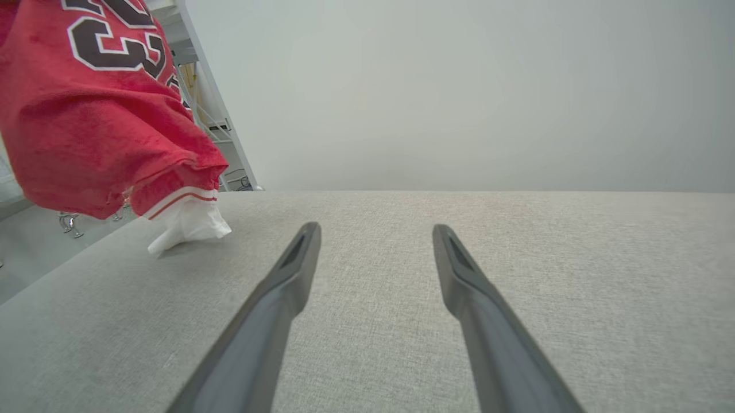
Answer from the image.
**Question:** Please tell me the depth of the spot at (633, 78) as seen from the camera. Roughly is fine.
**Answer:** The depth is 44 cm.

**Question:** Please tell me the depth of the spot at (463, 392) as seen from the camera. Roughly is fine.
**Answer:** The depth is 18 cm.

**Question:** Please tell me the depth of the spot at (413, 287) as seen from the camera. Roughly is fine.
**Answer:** The depth is 25 cm.

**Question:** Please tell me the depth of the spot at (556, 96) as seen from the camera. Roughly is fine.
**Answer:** The depth is 49 cm.

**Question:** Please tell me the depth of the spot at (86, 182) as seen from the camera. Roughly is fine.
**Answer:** The depth is 24 cm.

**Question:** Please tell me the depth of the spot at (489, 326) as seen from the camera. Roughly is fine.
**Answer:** The depth is 7 cm.

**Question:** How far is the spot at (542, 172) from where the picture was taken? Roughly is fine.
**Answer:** Maybe 57 cm.

